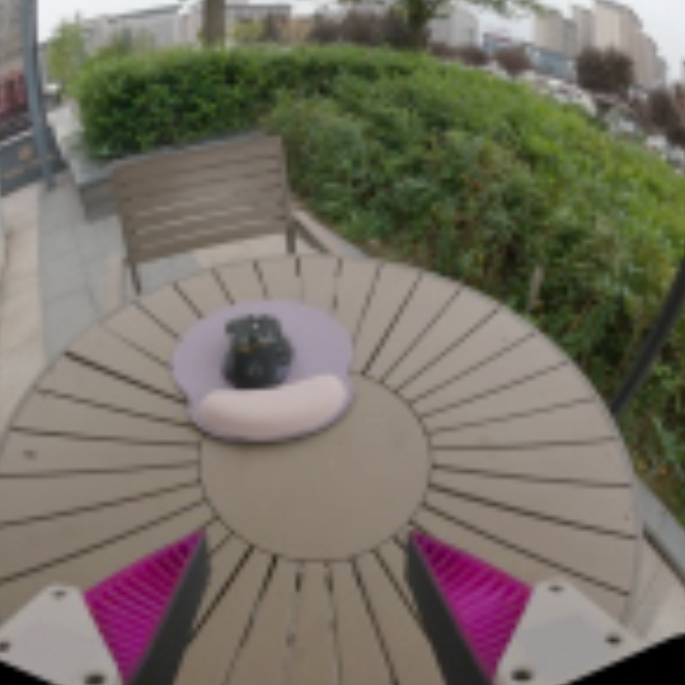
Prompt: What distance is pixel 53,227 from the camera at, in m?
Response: Maybe 2.539 m.

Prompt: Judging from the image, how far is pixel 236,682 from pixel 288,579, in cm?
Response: That's roughly 10.9 cm.

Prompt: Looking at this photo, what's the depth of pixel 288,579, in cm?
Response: Looks like 31.7 cm.

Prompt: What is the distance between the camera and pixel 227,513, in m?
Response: It's 0.359 m away.

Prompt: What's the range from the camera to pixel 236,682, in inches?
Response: About 9.3 in.

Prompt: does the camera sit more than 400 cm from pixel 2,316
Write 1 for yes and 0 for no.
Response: 0

